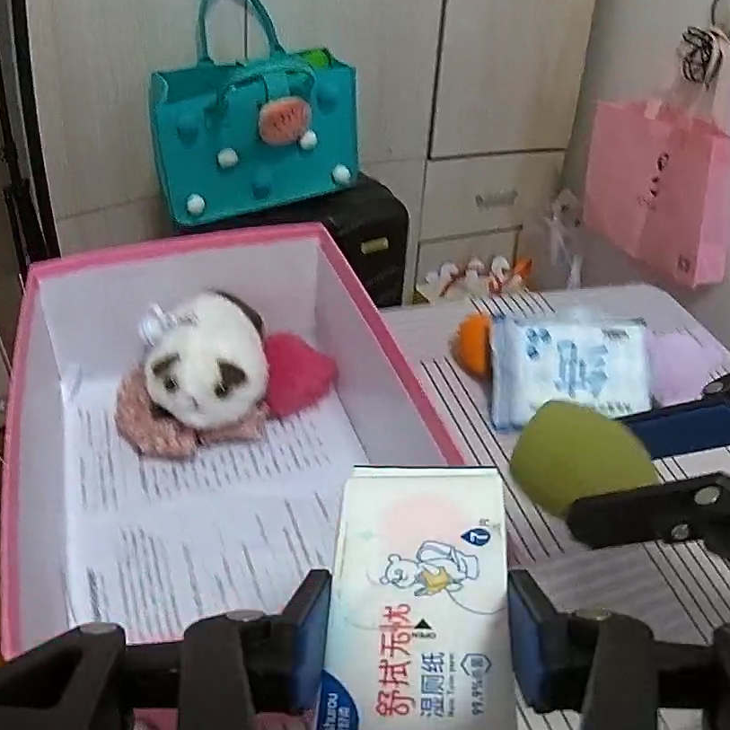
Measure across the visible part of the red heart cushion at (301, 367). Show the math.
True size ~ 5.2 cm
Opposite edges: (301, 338), (301, 411)
Apparent size = 411 - 338 = 73 px
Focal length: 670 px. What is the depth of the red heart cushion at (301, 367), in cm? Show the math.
Depth = focal length * true size / apparent size = 670 * 5.2 / 73 = 47.7 cm
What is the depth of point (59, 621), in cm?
28.8
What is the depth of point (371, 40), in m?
1.002
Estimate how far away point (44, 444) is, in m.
0.348
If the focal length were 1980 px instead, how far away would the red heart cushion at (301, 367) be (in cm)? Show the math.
Depth = focal length * true size / apparent size = 1980 * 5.2 / 73 = 141.0 cm
